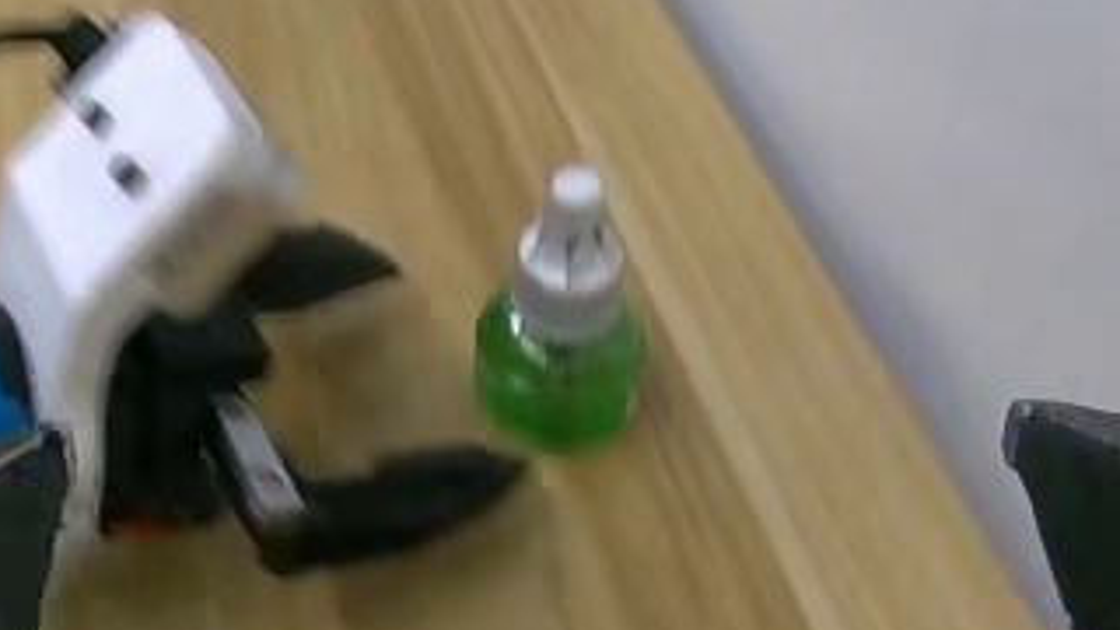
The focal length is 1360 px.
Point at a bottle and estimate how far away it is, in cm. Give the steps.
Position in the image: (558, 334)
Endpoints: (488, 308), (628, 308)
Size in pixels = 628 - 488 = 140 px
Actual size ≈ 3.7 cm
Distance from the camera = focal length × actual size / size in pixels = 1360 × 3.7 / 140 = 35.9 cm
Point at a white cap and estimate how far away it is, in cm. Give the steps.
Position in the image: (565, 257)
Endpoints: (563, 342), (577, 167)
Size in pixels = √((577 - 563)² + (342 - 167)²) = 176 px
Actual size ≈ 4.6 cm
Distance from the camera = focal length × actual size / size in pixels = 1360 × 4.6 / 176 = 35.5 cm
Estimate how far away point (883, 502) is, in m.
0.369
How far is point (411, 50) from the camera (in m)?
0.502
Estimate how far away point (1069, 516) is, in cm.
9.8
